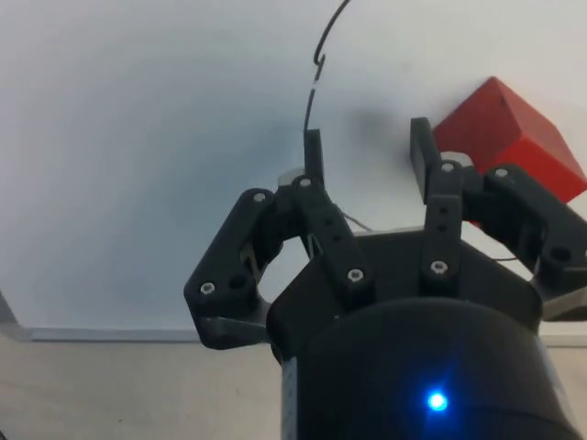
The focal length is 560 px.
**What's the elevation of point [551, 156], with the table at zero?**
It's 5.1 centimeters up.

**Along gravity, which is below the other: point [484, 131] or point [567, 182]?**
Point [484, 131] is lower.

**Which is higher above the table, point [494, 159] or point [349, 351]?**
Point [349, 351] is higher.

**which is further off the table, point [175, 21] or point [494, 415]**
It's point [494, 415].

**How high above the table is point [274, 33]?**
Its height is 0.0 centimeters.

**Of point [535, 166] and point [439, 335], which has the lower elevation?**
It's point [535, 166].

